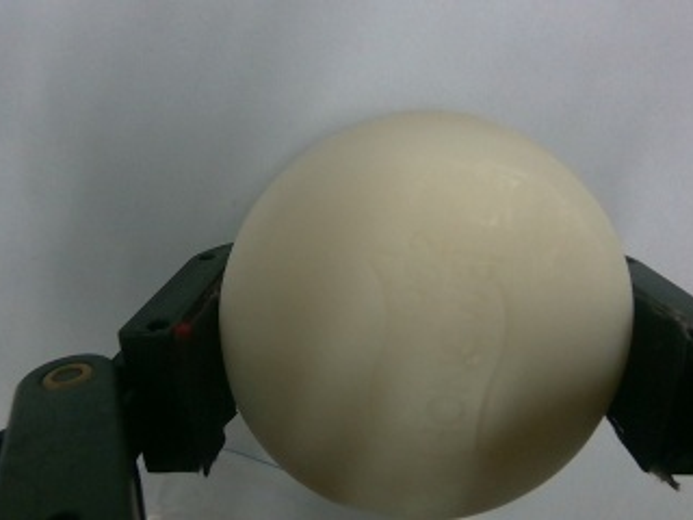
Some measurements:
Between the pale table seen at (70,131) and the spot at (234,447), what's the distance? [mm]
Approximately 81mm.

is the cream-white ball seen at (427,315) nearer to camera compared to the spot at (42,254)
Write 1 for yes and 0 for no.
1

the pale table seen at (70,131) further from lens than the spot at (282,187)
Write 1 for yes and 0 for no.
1

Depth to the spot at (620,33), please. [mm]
Approximately 93mm.

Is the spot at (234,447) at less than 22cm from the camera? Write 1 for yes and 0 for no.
1

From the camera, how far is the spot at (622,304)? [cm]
Approximately 7.4cm.

